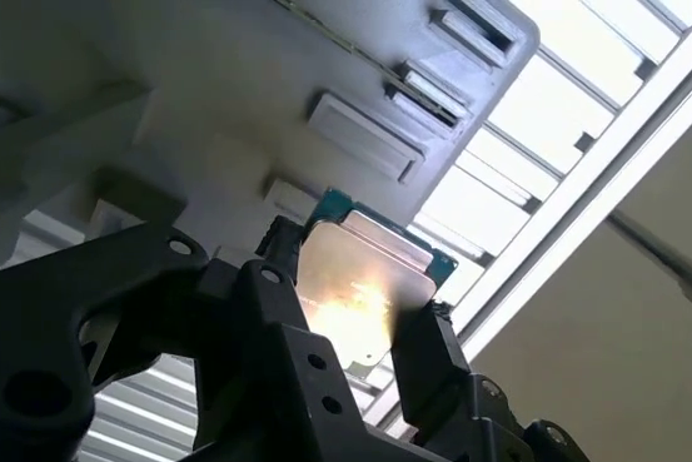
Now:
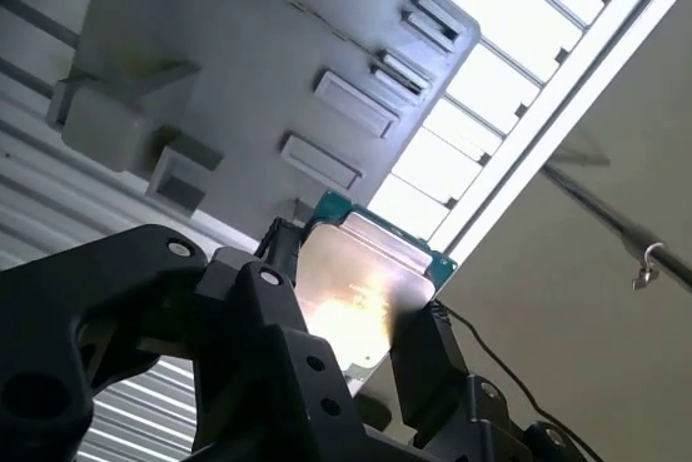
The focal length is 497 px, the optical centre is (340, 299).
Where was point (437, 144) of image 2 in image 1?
[473, 187]
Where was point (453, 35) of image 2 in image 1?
[505, 43]
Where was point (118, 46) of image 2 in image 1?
[35, 59]
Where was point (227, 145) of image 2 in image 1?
[191, 190]
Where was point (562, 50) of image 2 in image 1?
[647, 61]
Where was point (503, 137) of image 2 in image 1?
[561, 178]
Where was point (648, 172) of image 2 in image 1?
[673, 184]
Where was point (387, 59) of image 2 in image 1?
[410, 78]
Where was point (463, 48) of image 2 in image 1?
[515, 60]
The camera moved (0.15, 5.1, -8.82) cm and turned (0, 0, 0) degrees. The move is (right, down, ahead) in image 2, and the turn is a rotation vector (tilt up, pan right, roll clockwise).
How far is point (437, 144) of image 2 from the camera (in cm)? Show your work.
In image 1: (473, 187)
Lens distortion: small
With the camera's turn undone = (473, 187) rotated by (0, 0, 0) degrees = (473, 187)
Parallax in y = 187 - 144 = 43 px
Pixels from centre = 187 - 299 = -112 px
Depth = (focal length × move down - pixels from centre × move ahead) / parallax = (497 × 5.1 - (-112) × (-8.82)) / 43 = (2534.7 - 987.84) / 43 = 1546.86 / 43 = 36.0 cm
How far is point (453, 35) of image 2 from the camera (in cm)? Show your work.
In image 1: (505, 43)
Lens distortion: small
With the camera's turn undone = (505, 43) rotated by (0, 0, 0) degrees = (505, 43)
Parallax in x = 505 - 453 = 52 px
Pixels from centre = 505 - 340 = 165 px
Depth = (focal length × move right - pixels from centre × move ahead) / parallax = (497 × 0.15 - 165 × (-8.82)) / 52 = (74.55 - (-1455.3)) / 52 = 1529.85 / 52 = 29.4 cm
